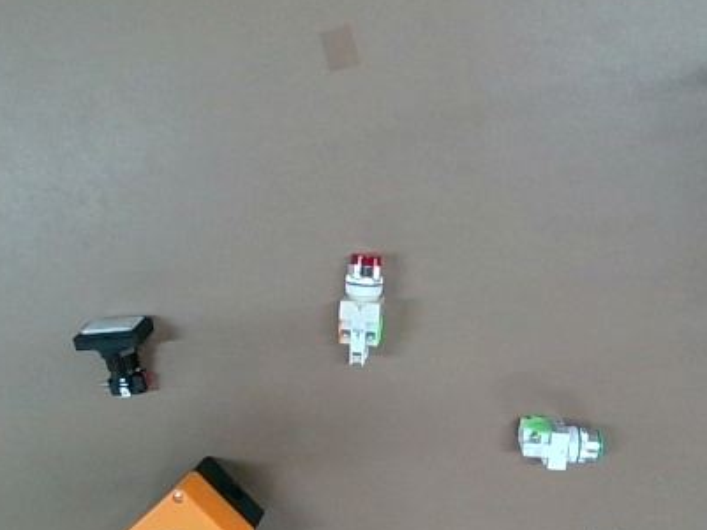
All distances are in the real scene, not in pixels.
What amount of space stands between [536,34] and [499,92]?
0.049m

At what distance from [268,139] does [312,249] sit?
0.089m

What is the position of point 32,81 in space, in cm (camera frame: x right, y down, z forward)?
(-24.1, -13.9, 55.4)

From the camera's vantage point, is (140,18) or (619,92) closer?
(619,92)

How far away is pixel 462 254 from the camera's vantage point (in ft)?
1.726

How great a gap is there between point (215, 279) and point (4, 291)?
0.174 m

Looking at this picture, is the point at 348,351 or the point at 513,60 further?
the point at 348,351

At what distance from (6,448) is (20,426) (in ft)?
0.078

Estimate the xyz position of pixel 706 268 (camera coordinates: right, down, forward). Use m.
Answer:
(0.273, 0.002, 0.501)

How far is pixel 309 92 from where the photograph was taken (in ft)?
1.723

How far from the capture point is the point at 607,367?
52.2 centimetres

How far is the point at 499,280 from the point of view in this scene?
1.722 ft

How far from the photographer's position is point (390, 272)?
1.757 feet

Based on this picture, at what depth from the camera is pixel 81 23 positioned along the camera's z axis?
54.2 centimetres

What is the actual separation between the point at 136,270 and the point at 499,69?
0.322 metres

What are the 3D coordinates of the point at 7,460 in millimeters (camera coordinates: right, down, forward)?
(-290, 166, 605)

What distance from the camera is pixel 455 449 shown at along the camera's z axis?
0.549 m

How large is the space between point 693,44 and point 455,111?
0.594 feet

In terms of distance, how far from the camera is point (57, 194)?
1.850 ft

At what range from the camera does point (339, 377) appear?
554 mm

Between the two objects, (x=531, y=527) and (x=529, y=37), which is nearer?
(x=529, y=37)
